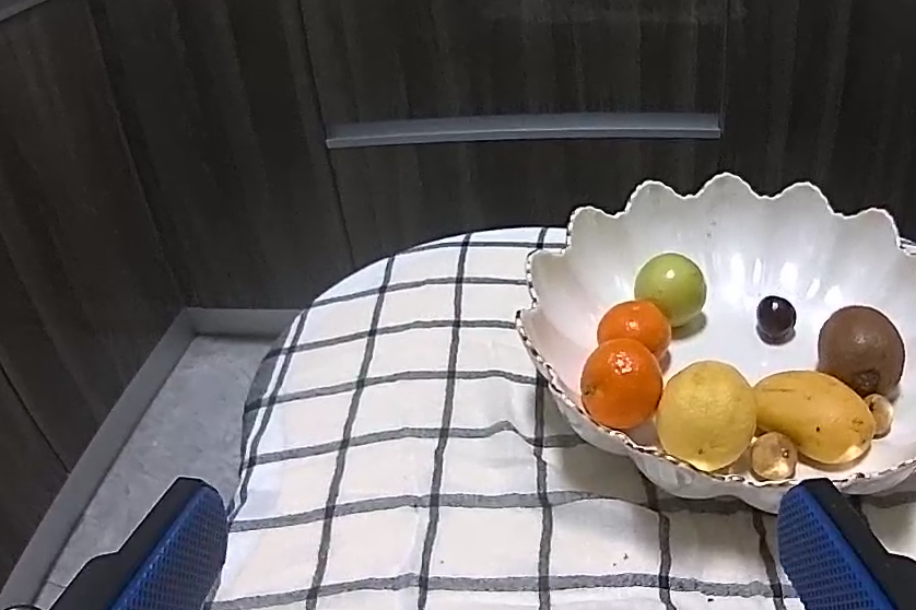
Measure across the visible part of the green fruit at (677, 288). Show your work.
Real span ≈ 4.9 cm
Edge pixels: (643, 263), (702, 307)
Span in the image = √((702 - 643)² + (307 - 263)²) = 74 px
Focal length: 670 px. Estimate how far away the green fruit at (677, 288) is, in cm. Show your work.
Depth = focal length · real span / span in the image = 670 · 4.9 / 74 = 44.4 cm
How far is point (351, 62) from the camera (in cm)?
92.5
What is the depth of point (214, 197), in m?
1.087
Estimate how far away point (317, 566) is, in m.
0.327
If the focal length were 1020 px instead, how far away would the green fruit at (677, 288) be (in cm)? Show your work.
Depth = focal length · real span / span in the image = 1020 · 4.9 / 74 = 67.5 cm
